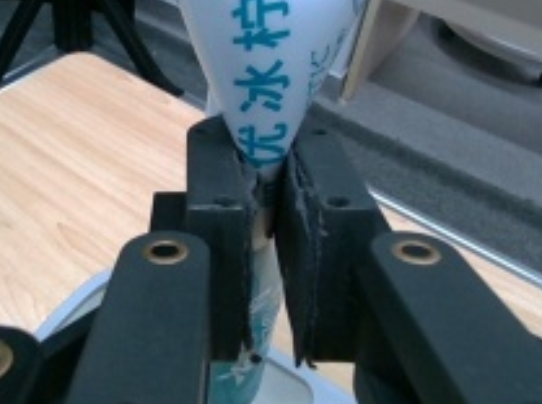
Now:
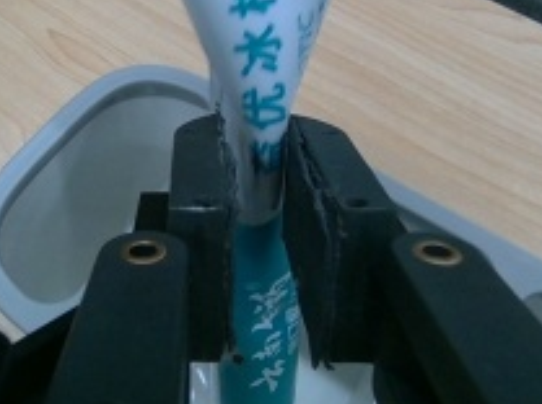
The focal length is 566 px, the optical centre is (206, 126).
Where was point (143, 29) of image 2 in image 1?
[127, 224]
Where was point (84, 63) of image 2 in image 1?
[82, 250]
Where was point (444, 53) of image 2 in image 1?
hidden
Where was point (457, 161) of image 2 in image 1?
hidden
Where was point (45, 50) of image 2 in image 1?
[54, 238]
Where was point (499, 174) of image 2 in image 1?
hidden
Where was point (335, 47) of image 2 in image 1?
hidden
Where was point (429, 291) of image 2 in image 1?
on the gripper
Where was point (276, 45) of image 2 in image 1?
moved
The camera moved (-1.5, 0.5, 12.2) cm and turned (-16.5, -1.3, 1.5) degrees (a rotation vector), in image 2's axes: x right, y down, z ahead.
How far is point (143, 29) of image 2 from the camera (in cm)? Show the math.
Match in image 1: (127, 224)
Lens distortion: small
Without the rotation = (127, 224) rotated by (16.5, 1.3, -1.5) degrees = (141, 62)
Disparity in y = 62 - 29 = 33 px
Pixels from centre = 62 - 126 = -64 px
Depth = (focal length × move down - pixels from centre × move ahead) / disparity = (566 × 0.5 - (-64) × 12.2) / 33 = (283 - (-780.8)) / 33 = 1063.8 / 33 = 32.2 cm
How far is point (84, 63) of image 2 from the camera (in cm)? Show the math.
Match in image 1: (82, 250)
Lens distortion: small
Without the rotation = (82, 250) rotated by (16.5, 1.3, -1.5) degrees = (99, 88)
Disparity in y = 88 - 63 = 25 px
Pixels from centre = 88 - 126 = -38 px
Depth = (focal length × move down - pixels from centre × move ahead) / disparity = (566 × 0.5 - (-38) × 12.2) / 25 = (283 - (-463.6)) / 25 = 746.6 / 25 = 29.9 cm
